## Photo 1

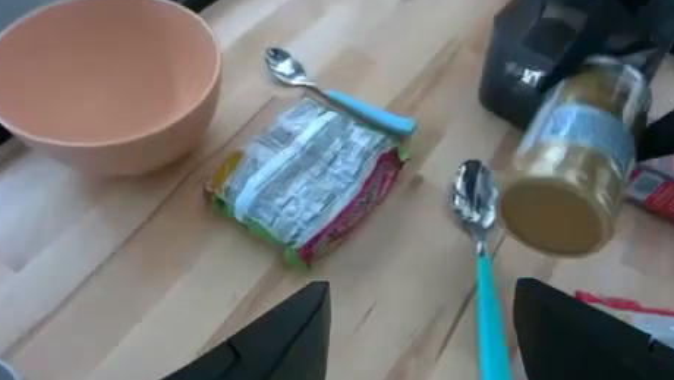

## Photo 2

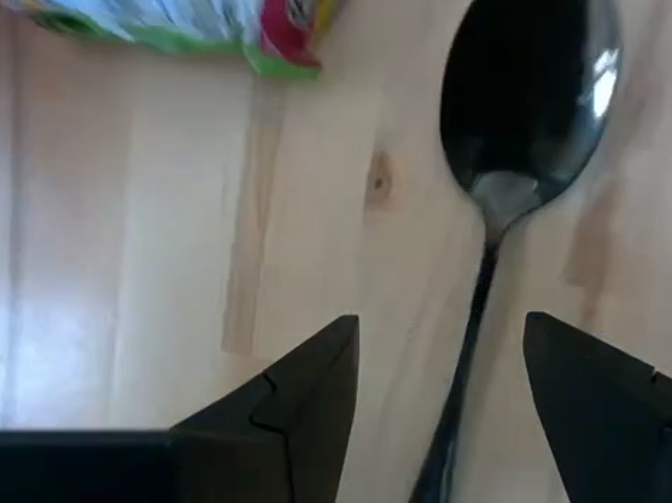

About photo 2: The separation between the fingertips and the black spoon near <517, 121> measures six centimetres.
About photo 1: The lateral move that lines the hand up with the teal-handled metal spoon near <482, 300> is six centimetres to the right.
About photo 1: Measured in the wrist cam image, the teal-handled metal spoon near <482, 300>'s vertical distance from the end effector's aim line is eleven centimetres down.
